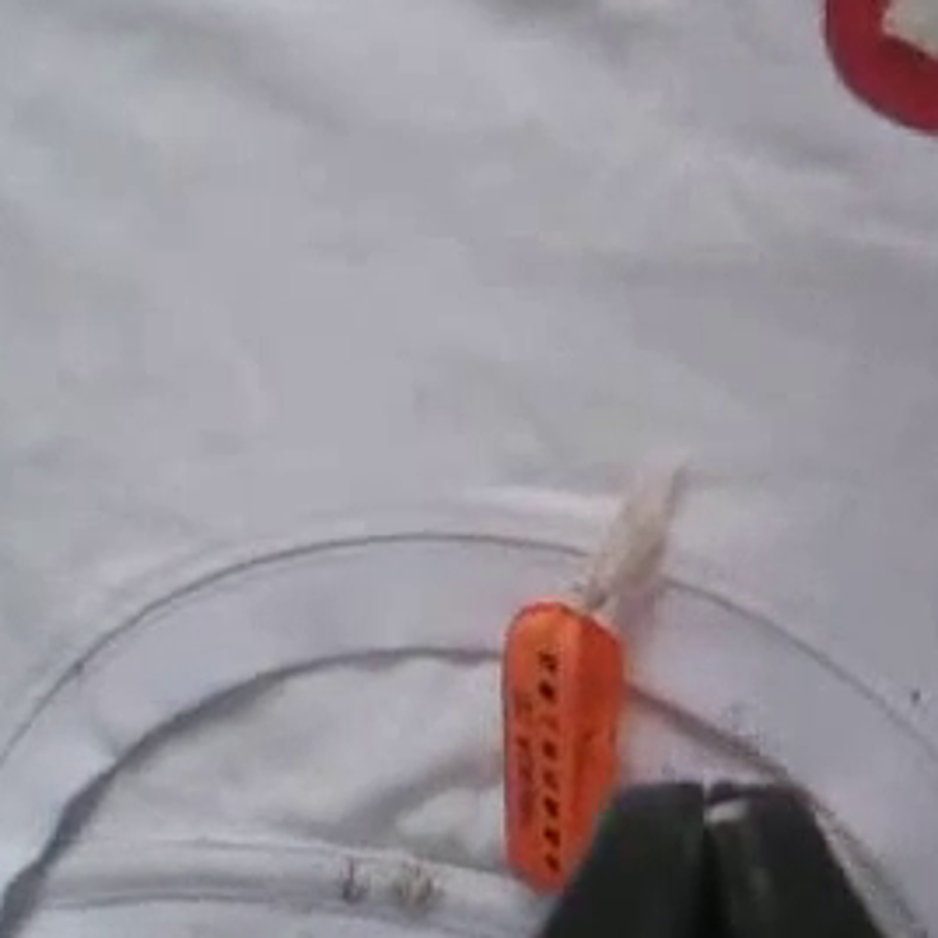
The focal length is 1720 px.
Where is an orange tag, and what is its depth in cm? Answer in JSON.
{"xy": [558, 663], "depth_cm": 24.9}
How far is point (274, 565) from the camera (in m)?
0.286
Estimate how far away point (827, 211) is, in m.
0.260
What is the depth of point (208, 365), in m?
0.289
